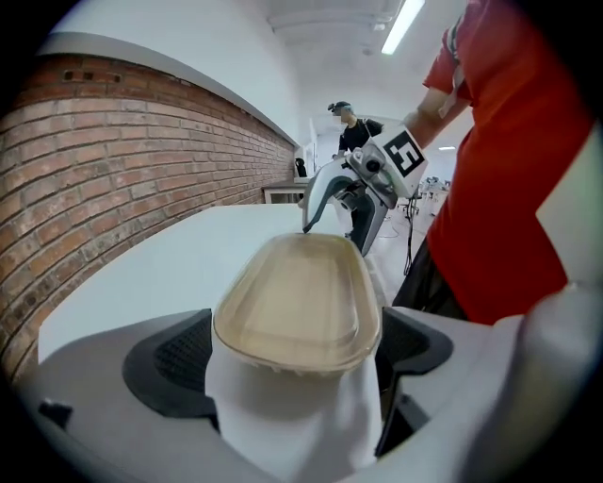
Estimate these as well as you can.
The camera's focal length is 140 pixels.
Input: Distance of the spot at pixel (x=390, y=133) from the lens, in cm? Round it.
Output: About 14 cm
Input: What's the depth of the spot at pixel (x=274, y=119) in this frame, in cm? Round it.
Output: About 123 cm
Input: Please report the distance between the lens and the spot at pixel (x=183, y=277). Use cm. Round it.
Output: About 20 cm
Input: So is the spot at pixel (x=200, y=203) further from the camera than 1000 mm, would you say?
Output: No
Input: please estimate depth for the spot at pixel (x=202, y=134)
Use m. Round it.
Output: About 0.59 m
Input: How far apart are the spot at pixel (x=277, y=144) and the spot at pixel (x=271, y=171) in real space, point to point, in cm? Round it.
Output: About 48 cm
